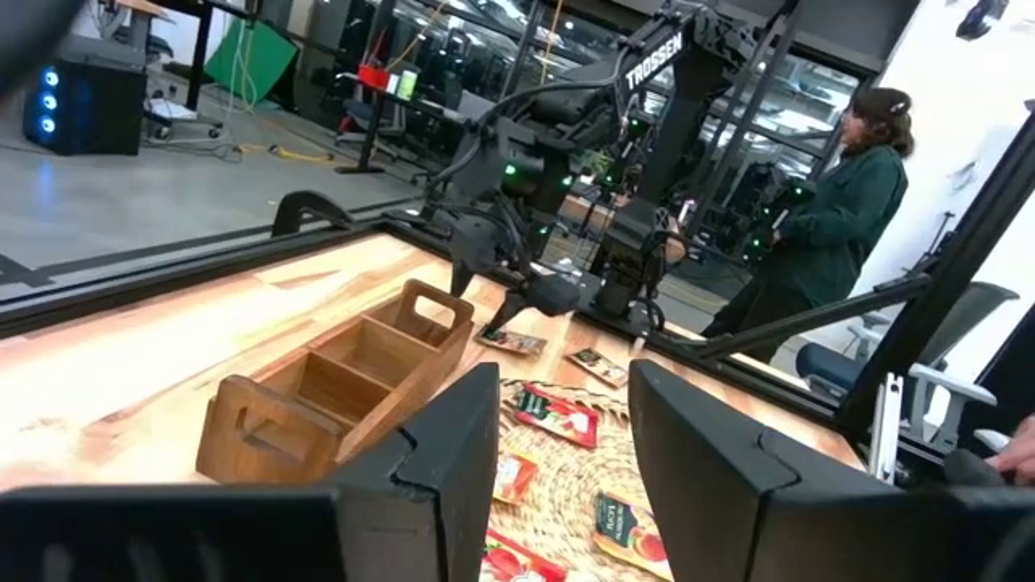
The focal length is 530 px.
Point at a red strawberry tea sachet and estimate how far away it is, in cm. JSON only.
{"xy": [570, 419], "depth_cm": 47.0}
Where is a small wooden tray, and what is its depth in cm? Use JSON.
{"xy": [296, 417], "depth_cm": 26.3}
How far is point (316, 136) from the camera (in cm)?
465.1
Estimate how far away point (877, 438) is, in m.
0.654
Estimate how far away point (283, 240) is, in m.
0.615
